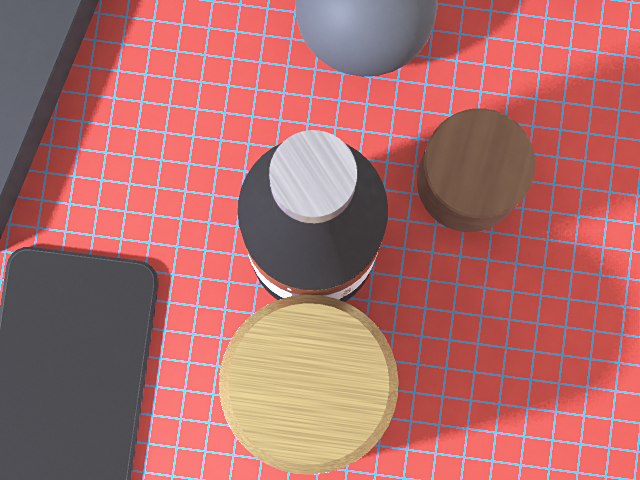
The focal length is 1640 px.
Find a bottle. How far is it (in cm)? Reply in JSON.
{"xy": [312, 217], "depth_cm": 55.8}
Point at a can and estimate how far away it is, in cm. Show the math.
Position in the image: (308, 384)
Edge pixels: (245, 321), (372, 447)
Size in pixels = sqrt((372 - 245)^2 + (447 - 321)^2) = 179 px
Real size ≈ 7.3 cm
Depth = focal length * real size / size in pixels = 1640 * 7.3 / 179 = 66.9 cm
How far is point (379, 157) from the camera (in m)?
0.793
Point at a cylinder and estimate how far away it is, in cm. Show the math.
Position in the image: (475, 170)
Edge pixels: (425, 150), (527, 191)
Size in pixels = sqrt((527 - 425)^2 + (191 - 150)^2) = 110 px
Real size ≈ 4.9 cm
Depth = focal length * real size / size in pixels = 1640 * 4.9 / 110 = 73.1 cm
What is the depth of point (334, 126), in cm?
79.5
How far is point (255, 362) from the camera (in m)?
0.671
